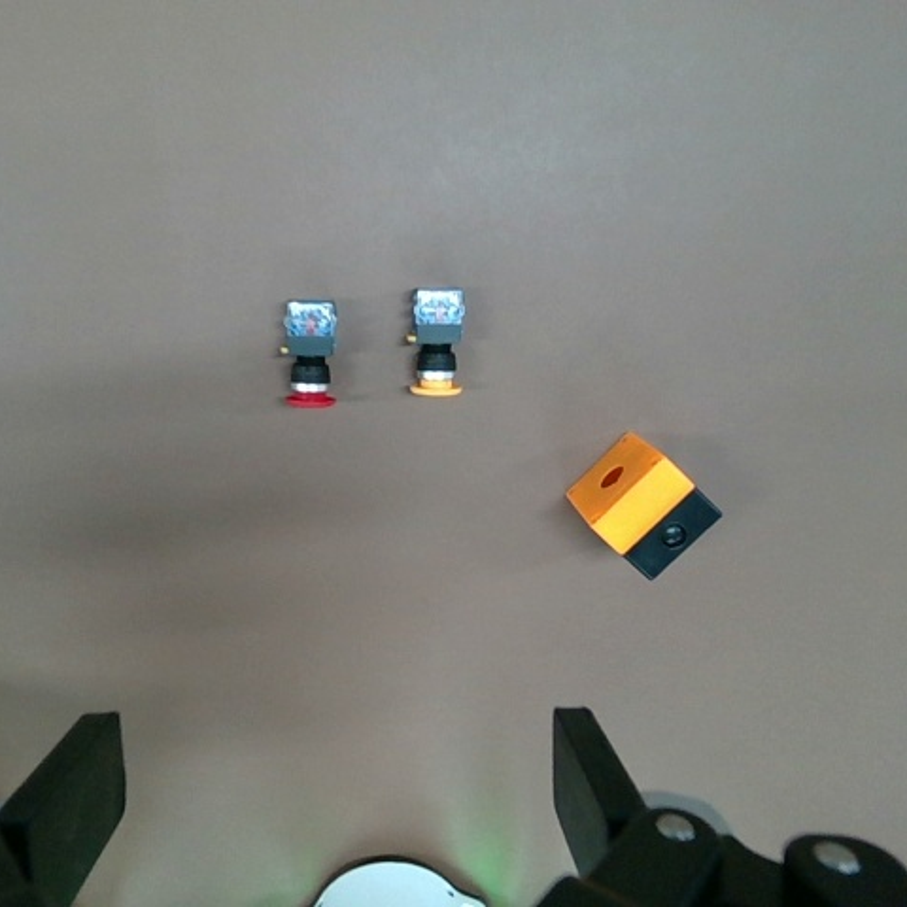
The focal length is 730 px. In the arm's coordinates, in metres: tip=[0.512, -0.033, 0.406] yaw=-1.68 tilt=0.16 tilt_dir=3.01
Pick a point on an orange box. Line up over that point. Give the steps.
Orange box: at (641, 503)
Where the gripper would land: (368, 390)
Gap right in the picture ≈ 0.192 m
Gap up in the picture ≈ -0.069 m
Picture right, in the arm's axes = (cos(yaw), sin(yaw)) = (cos(-1.68), sin(-1.68)) = (-0.109, -0.994)
Picture up, in the arm's axes = (-sin(yaw), cos(yaw)) = (0.994, -0.109)
Move = gap right * picture right + gap up * picture up = 0.192 * (-0.109, -0.994) + (-0.069) * (0.994, -0.109) = (-0.090, -0.183) m
Goal = tip + move = (0.512, -0.033) + (-0.090, -0.183) = (0.422, -0.216) m
Distance to move = sqrt((-0.090)^2 + (-0.183)^2) = 0.204 m
Lined up before the move (within 0.02 m)? 0.204 >= 0.02, so no
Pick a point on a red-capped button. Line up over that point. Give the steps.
Red-capped button: at (310, 352)
Where the gripper would land: (368, 390)
Gap right in the picture ≈ -0.040 m
Gap up in the picture ≈ 0.034 m
Picture right, in the arm's axes = (cos(yaw), sin(yaw)) = (cos(-1.68), sin(-1.68)) = (-0.109, -0.994)
Picture up, in the arm's axes = (-sin(yaw), cos(yaw)) = (0.994, -0.109)
Move = gap right * picture right + gap up * picture up = -0.040 * (-0.109, -0.994) + 0.034 * (0.994, -0.109) = (0.038, 0.036) m
Goal = tip + move = (0.512, -0.033) + (0.038, 0.036) = (0.550, 0.003) m
Distance to move = sqrt(0.038^2 + 0.036^2) = 0.052 m
Lined up before the move (within 0.02 m)? 0.052 >= 0.02, so no
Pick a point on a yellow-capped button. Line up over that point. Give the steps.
Yellow-capped button: at (435, 344)
Where the gripper would land: (368, 390)
Gap right in the picture ≈ 0.049 m
Gap up in the picture ≈ 0.038 m
Picture right, in the arm's axes = (cos(yaw), sin(yaw)) = (cos(-1.68), sin(-1.68)) = (-0.109, -0.994)
Picture up, in the arm's axes = (-sin(yaw), cos(yaw)) = (0.994, -0.109)
Move = gap right * picture right + gap up * picture up = 0.049 * (-0.109, -0.994) + 0.038 * (0.994, -0.109) = (0.032, -0.053) m
Goal = tip + move = (0.512, -0.033) + (0.032, -0.053) = (0.544, -0.086) m
Distance to move = sqrt(0.032^2 + (-0.053)^2) = 0.062 m
Lined up before the move (within 0.02 m)? 0.062 >= 0.02, so no
